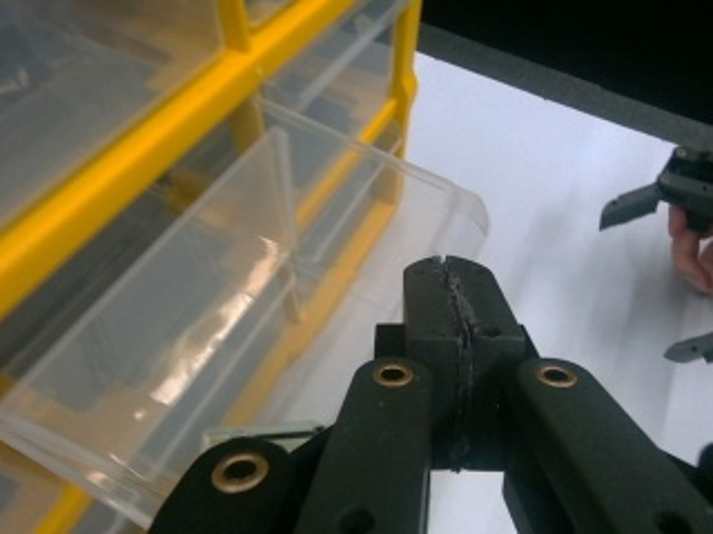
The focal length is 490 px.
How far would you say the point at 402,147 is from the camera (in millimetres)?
320

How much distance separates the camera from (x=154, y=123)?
0.14 metres

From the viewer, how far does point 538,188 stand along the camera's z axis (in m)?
0.42

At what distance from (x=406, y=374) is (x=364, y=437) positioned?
0.01m

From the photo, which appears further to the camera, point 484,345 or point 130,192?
point 130,192

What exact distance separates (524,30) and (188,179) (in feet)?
5.13

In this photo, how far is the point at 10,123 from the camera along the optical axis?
10.9 centimetres

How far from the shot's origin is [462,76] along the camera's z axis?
495 mm

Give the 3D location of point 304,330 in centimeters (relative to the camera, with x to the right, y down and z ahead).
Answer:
(-3.3, 4.1, 31.5)

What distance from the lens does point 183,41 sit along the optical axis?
138 mm

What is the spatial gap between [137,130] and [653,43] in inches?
61.45

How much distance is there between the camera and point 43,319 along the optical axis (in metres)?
0.14

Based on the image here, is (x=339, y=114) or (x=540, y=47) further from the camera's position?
(x=540, y=47)

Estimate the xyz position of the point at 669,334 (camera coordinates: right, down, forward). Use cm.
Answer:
(23.6, 5.1, 34.3)

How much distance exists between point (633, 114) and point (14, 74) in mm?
1603

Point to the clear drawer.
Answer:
[206,301]

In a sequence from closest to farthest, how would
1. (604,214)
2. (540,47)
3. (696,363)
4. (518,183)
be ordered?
1. (604,214)
2. (696,363)
3. (518,183)
4. (540,47)

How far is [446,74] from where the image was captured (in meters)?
0.50
